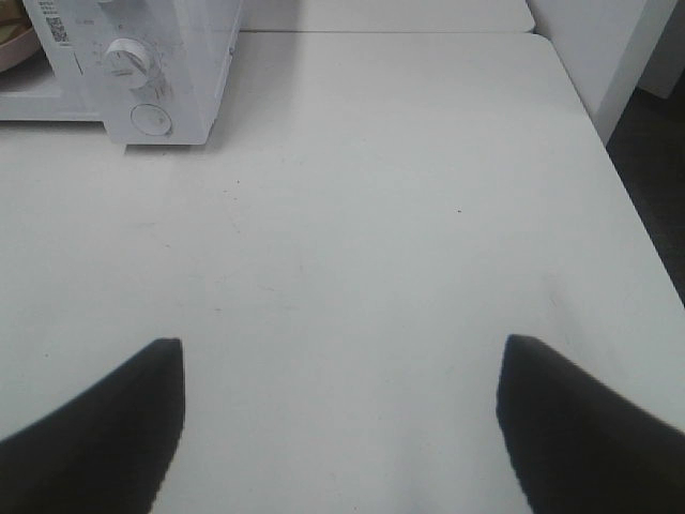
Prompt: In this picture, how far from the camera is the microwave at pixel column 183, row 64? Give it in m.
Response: roughly 0.454 meters

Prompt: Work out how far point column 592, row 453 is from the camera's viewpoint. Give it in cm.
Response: roughly 8.4 centimeters

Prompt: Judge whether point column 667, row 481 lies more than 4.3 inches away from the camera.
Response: no

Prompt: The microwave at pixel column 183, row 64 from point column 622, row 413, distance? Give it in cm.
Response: roughly 44.5 centimeters

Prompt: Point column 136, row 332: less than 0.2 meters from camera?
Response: no

